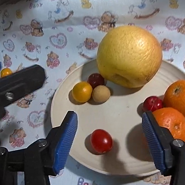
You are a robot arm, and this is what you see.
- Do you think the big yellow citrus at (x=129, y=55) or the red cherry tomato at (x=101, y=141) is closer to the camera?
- The red cherry tomato is the nearer one.
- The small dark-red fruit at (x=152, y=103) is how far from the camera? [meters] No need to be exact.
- Approximately 0.17 meters.
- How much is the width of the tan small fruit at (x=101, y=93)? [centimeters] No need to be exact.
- About 3 centimeters, judging by the image.
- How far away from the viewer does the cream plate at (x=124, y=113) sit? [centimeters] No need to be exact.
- About 19 centimeters from the camera.
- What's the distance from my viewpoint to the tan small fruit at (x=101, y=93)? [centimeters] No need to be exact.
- 19 centimeters.
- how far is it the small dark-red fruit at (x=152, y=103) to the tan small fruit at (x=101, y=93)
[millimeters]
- That's roughly 67 millimeters.
